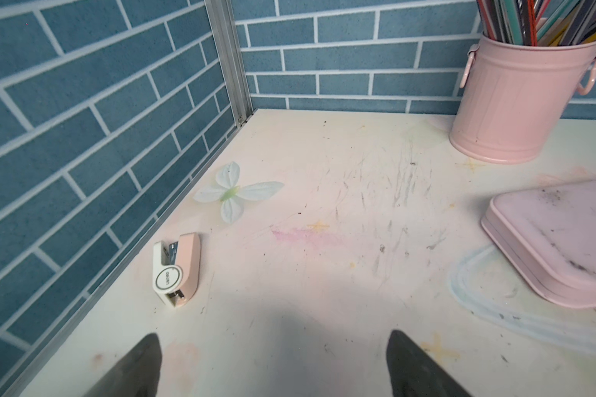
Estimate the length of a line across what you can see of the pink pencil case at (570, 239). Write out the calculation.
Actual size: about 10.0 cm
Opposite edges: (565, 185), (577, 308)
Size in pixels = sqrt((577 - 565)^2 + (308 - 185)^2) = 124 px
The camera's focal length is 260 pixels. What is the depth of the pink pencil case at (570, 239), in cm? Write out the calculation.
Depth = focal length * actual size / size in pixels = 260 * 10.0 / 124 = 21.0 cm
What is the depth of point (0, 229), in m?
0.23
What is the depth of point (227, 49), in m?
0.48
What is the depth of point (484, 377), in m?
0.17
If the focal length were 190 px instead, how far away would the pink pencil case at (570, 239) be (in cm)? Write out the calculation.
Depth = focal length * actual size / size in pixels = 190 * 10.0 / 124 = 15.3 cm
